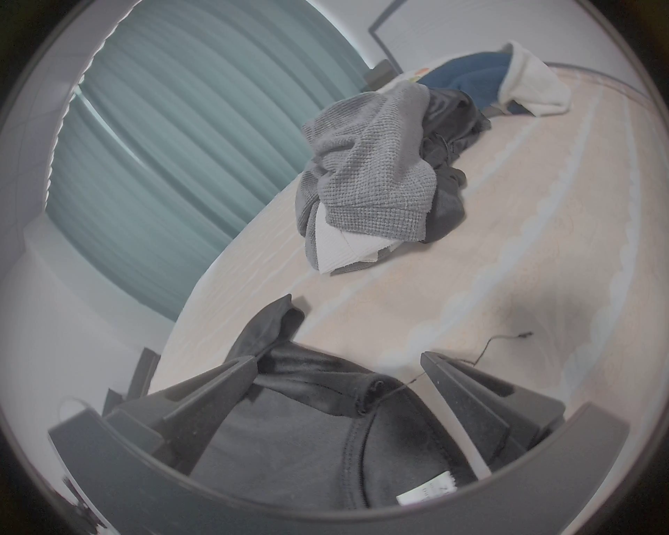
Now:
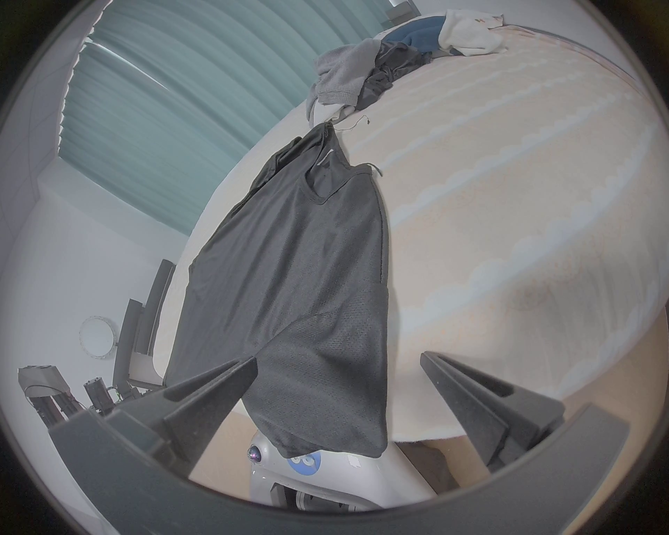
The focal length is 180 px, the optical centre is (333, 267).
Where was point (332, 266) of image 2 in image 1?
out of view
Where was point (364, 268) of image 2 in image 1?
out of view
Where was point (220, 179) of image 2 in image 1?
[204, 267]
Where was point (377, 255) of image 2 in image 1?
out of view
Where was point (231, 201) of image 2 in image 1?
[199, 346]
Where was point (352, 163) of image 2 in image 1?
out of view
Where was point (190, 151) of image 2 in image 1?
[171, 236]
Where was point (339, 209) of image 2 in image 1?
out of view
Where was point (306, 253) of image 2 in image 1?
out of view
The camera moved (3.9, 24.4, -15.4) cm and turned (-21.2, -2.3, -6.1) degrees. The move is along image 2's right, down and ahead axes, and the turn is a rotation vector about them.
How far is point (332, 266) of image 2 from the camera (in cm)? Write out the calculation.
Match in image 1: out of view, so can't triangulate
Depth ≈ 15.4 cm
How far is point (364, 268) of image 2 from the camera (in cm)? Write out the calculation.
Match in image 1: out of view, so can't triangulate
Depth ≈ 13.2 cm
